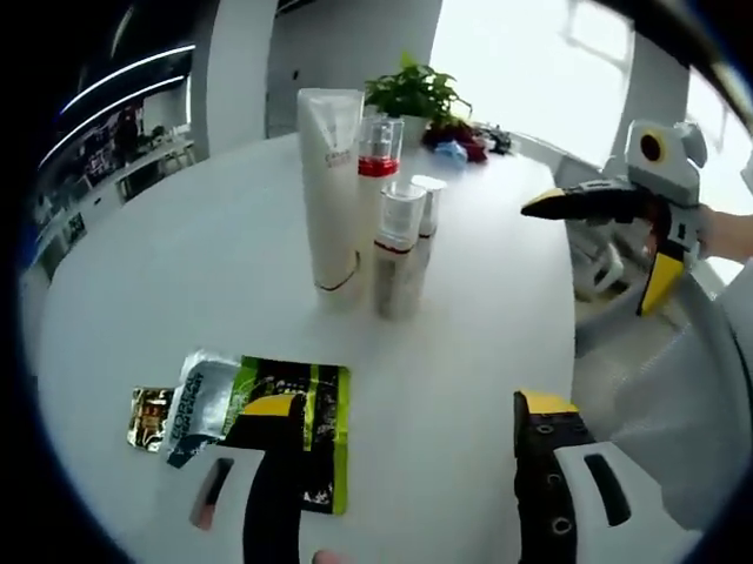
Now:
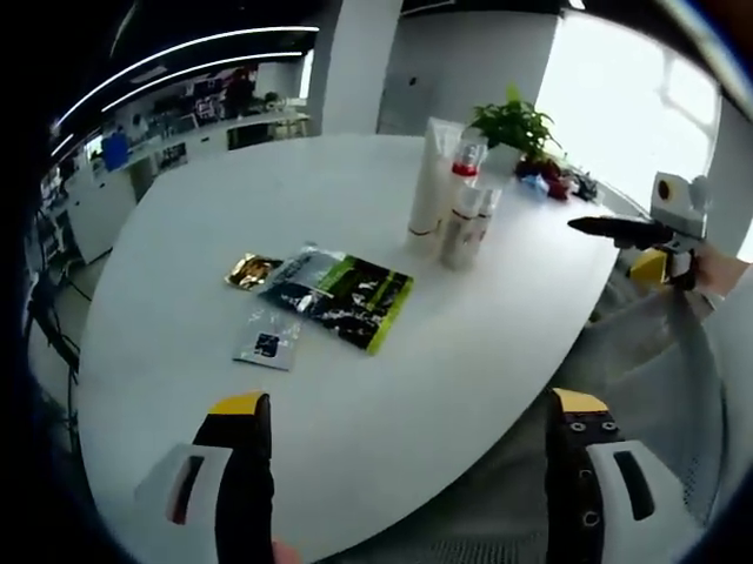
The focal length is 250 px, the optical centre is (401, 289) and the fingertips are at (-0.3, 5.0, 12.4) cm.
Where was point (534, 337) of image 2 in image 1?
[526, 369]
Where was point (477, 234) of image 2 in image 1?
[419, 264]
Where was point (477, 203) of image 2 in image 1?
[413, 222]
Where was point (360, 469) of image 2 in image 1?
out of view
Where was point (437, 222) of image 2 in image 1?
[354, 257]
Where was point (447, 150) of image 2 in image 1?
[343, 143]
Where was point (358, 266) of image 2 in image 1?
[264, 371]
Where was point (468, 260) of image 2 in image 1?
[413, 301]
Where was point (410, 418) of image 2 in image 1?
out of view
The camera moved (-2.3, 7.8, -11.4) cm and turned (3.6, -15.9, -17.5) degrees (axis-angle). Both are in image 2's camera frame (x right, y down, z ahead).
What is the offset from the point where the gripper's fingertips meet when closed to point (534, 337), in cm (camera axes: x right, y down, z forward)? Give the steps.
Same point in image 1: (526, 369)
Lens distortion: too large to triangulate
Depth by eye ≈ 27.1 cm
Right of the camera ≈ 16.3 cm
Down from the camera ≈ 5.9 cm
Offset = (right, down, depth) - fingertips = (16.3, 5.9, 27.1) - (-0.3, 5.0, 12.4) = (16.6, 0.9, 14.7) cm
Is that point where the fingertips would close? no
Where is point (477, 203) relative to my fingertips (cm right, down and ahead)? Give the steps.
Same point in image 1: (413, 222)
Lens distortion: too large to triangulate
Depth by eye ≈ 27.6 cm
Right of the camera ≈ 9.0 cm
Down from the camera ≈ -10.2 cm
Offset = (right, down, depth) - fingertips = (9.0, -10.2, 27.6) - (-0.3, 5.0, 12.4) = (9.3, -15.2, 15.2) cm
Is that point where the fingertips would close? no
